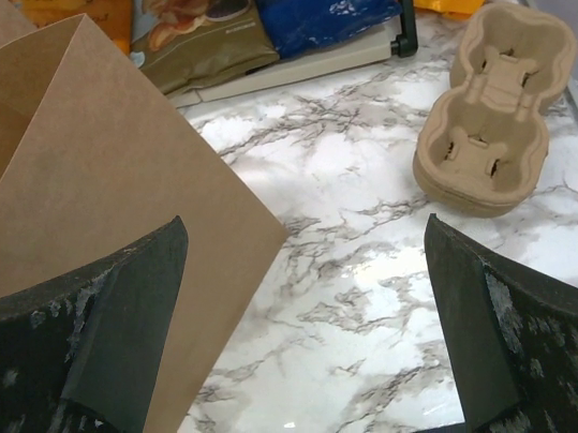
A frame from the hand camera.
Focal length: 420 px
In this image, the paper bag located at (x=88, y=162) sits on the gripper's left.
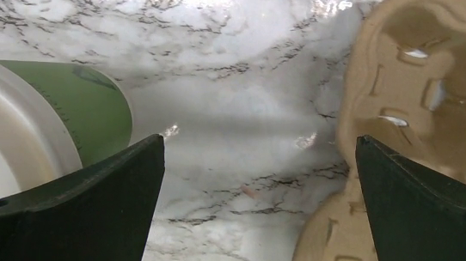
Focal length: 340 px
In this image, the lid located at (x=32, y=161) sits on the gripper's left.
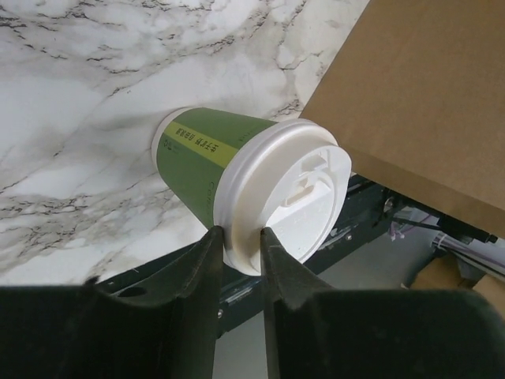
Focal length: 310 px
In this image, the white lid sits on the gripper's right.
